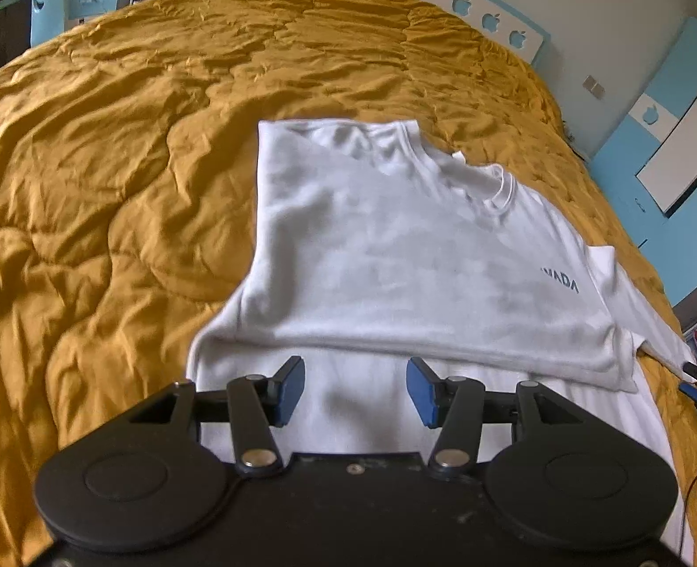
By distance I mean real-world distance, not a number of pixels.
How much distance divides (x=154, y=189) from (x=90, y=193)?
54 millimetres

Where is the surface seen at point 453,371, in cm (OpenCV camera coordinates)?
(6.9, 5.7, 20.4)

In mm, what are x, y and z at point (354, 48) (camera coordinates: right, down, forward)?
(11, -573, 662)

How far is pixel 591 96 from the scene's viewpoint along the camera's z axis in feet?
4.362

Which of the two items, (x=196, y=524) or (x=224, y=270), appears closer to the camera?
(x=196, y=524)

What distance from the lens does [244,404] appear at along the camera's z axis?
0.084 meters

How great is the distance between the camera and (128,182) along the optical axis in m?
0.205

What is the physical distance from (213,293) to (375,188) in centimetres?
17.2

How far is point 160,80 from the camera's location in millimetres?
288

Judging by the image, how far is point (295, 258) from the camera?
0.715ft

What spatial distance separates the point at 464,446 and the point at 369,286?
0.542ft

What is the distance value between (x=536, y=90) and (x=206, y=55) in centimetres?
132.2

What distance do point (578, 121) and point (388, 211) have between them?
6.685 feet

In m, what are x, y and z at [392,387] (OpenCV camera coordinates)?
(0.025, 0.059, 0.181)

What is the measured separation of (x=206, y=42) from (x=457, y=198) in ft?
1.658

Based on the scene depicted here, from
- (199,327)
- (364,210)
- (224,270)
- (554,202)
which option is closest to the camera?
(199,327)

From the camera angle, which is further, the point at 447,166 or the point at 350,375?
the point at 447,166

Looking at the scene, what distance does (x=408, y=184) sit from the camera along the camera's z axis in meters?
0.320

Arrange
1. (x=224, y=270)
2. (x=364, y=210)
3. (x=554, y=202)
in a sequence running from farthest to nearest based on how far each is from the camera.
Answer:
(x=554, y=202) > (x=364, y=210) > (x=224, y=270)

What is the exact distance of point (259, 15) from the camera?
63.4cm

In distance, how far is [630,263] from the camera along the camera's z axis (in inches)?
20.47

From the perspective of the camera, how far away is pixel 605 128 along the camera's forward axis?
1.469 m

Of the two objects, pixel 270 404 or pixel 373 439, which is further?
pixel 373 439
